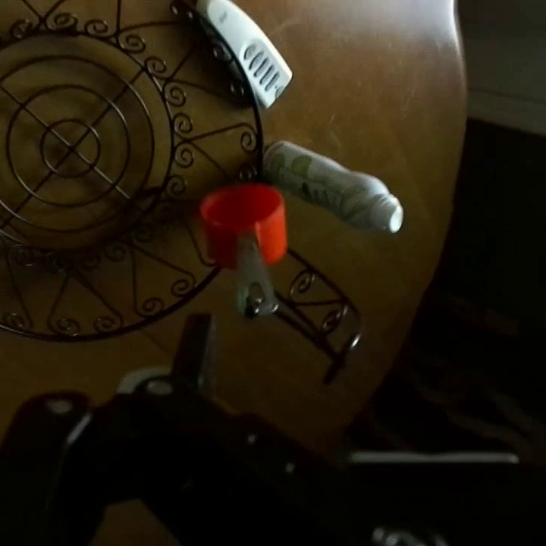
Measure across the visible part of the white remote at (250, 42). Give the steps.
Actual size ≈ 3.9 cm
Edges: (233, 54), (264, 33)
Apparent size = √((264 - 233)² + (54 - 33)²) = 37 px
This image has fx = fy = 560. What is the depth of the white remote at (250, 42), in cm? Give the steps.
Depth = focal length × actual size / apparent size = 560 × 3.9 / 37 = 59.0 cm
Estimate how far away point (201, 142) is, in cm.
59.4
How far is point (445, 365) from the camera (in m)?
1.385
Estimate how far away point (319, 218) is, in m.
0.765
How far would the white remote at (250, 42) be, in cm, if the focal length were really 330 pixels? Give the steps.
Depth = focal length × actual size / apparent size = 330 × 3.9 / 37 = 34.8 cm
